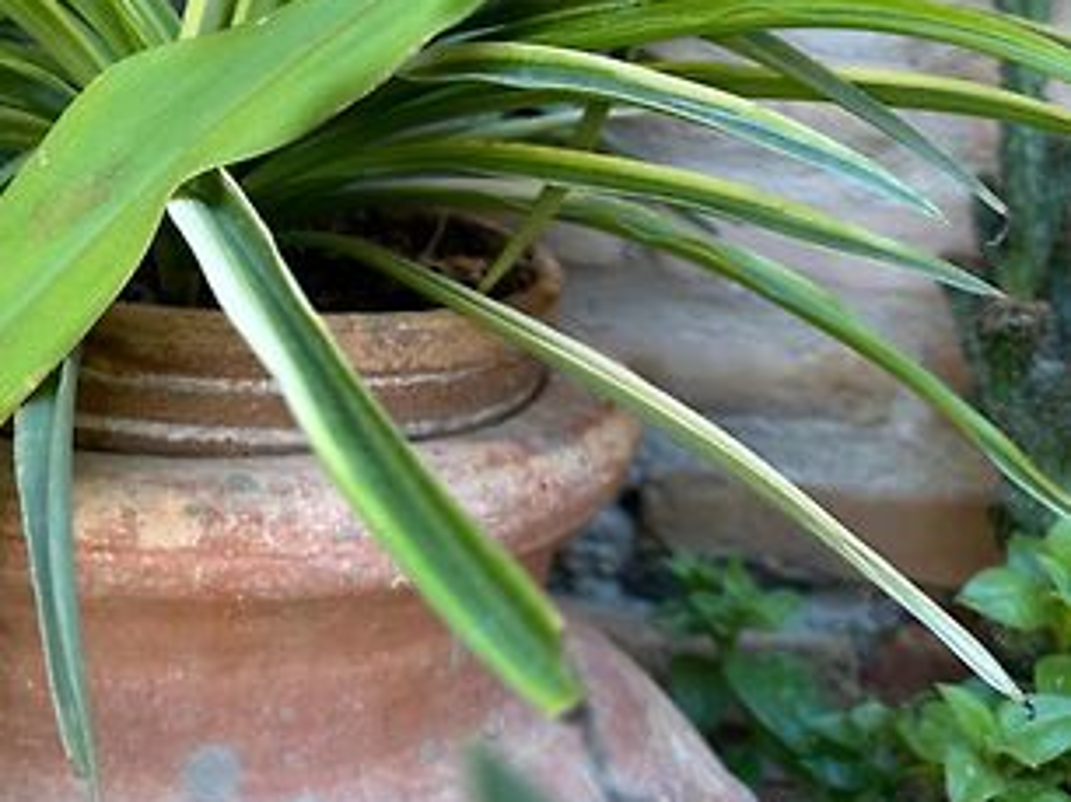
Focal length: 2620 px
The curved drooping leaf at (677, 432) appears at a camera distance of 942 mm.
